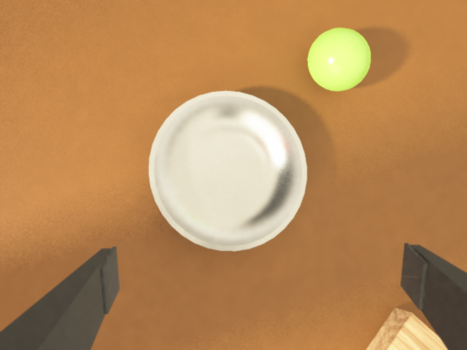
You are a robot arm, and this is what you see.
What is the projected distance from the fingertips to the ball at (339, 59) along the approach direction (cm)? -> 15.1
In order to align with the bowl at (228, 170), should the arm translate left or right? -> left
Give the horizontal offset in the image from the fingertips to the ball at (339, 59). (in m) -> right 0.058
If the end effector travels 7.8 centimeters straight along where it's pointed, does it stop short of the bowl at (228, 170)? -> yes
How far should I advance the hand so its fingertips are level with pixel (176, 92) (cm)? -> 16.1
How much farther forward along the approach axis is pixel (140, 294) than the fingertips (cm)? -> 11.2
